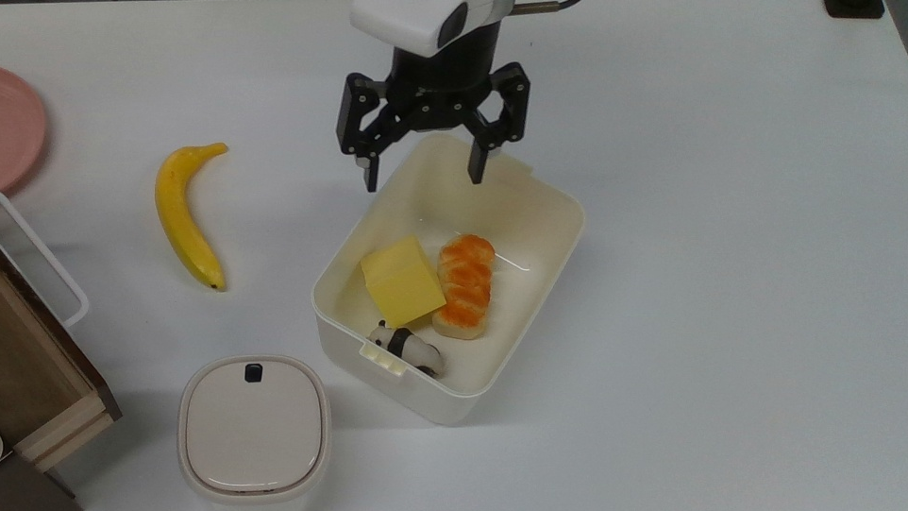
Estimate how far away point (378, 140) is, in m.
0.67
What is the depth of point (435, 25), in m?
0.52
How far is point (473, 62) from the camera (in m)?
0.60
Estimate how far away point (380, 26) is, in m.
0.54
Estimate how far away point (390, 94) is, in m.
0.64
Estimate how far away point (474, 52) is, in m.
0.59
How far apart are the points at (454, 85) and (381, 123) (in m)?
0.08
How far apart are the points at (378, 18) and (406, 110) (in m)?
0.12
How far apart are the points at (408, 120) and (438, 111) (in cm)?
2.6
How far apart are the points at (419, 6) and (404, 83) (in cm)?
10.6
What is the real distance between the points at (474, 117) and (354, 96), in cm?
9.8
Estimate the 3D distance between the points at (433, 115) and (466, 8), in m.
0.12
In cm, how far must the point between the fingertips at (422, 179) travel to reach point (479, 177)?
4.9
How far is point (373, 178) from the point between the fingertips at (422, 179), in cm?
5.0
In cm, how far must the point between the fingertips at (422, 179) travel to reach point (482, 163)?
5.3
